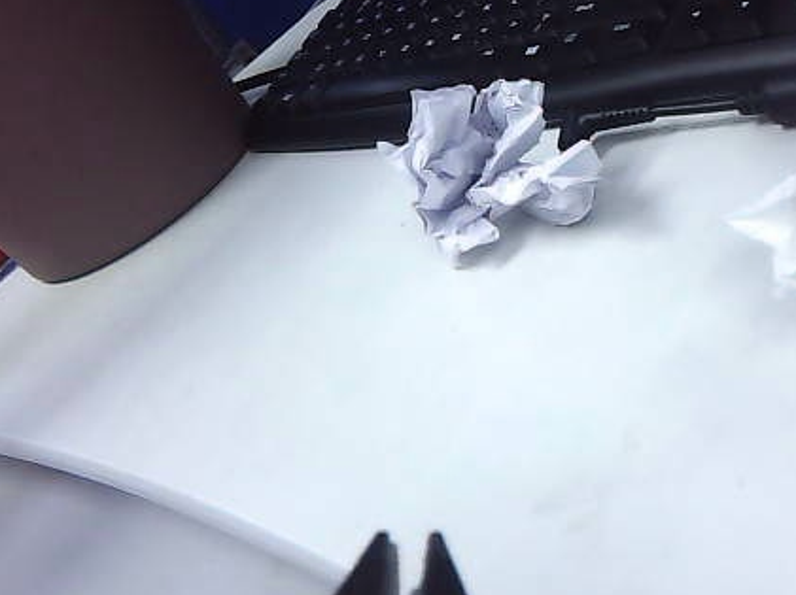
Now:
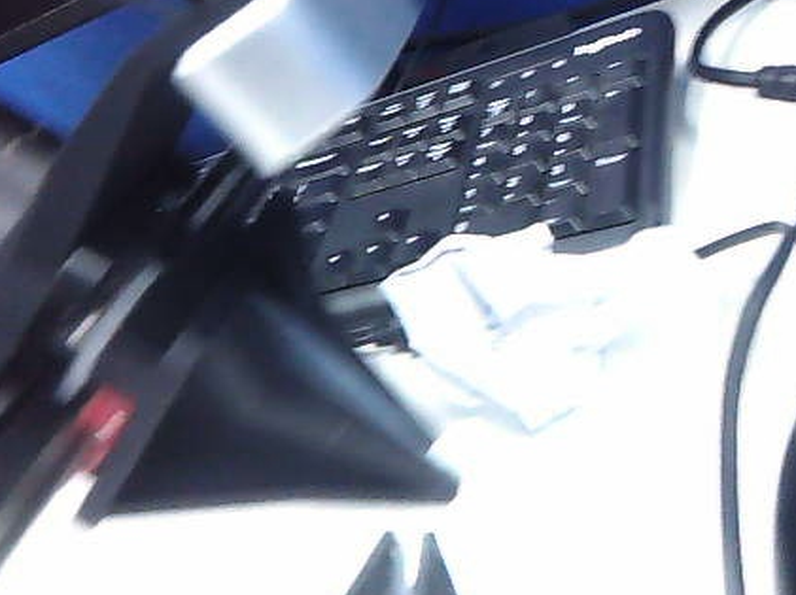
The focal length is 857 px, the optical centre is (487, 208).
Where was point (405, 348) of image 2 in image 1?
[779, 115]
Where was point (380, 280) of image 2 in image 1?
[751, 39]
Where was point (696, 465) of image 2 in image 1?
out of view
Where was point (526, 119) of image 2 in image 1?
out of view
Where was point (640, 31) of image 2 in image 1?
out of view
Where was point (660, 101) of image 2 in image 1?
out of view
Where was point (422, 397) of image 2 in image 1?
out of view
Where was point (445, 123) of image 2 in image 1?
out of view
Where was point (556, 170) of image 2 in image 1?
out of view
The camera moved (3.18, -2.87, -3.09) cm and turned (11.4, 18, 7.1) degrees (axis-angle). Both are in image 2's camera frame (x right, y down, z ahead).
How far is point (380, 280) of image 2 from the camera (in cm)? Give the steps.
Match in image 1: (751, 39)
Lens distortion: small
Without the rotation = (751, 39) rotated by (-11.4, -18, -7.1) degrees = (460, 203)
Shift in x = 460 - 380 = 80 px
Pixels from centre = 460 - 487 = -27 px
Depth = (focal length * move right - pixels from centre * move ahead) / shift = (857 * 3.18 - (-27) * (-3.09)) / 80 = (2725.26 - 83.43) / 80 = 2641.83 / 80 = 33.0 cm
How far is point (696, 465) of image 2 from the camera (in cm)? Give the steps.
Match in image 1: out of view, so can't triangulate
Estimated depth ~ 22.1 cm
